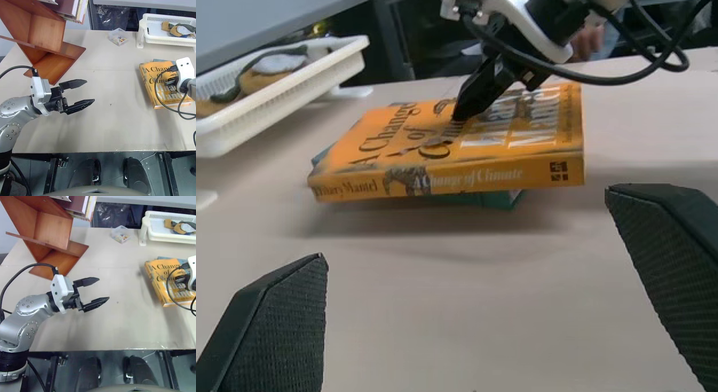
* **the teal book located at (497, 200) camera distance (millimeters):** 379
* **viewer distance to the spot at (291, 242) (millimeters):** 386
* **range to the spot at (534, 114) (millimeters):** 388
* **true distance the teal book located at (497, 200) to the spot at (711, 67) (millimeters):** 396
